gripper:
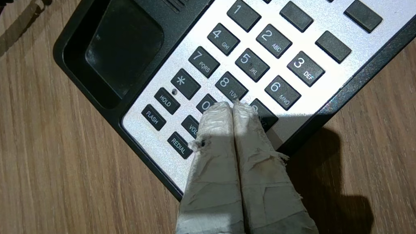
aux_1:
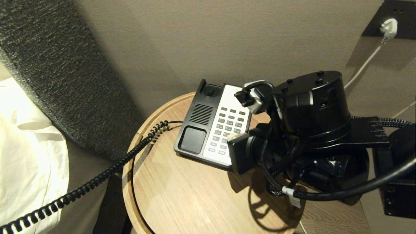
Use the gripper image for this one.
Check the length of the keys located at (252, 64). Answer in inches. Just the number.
0.6
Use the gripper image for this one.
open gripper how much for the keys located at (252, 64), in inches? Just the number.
0.4
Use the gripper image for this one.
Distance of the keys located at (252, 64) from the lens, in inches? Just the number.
5.2
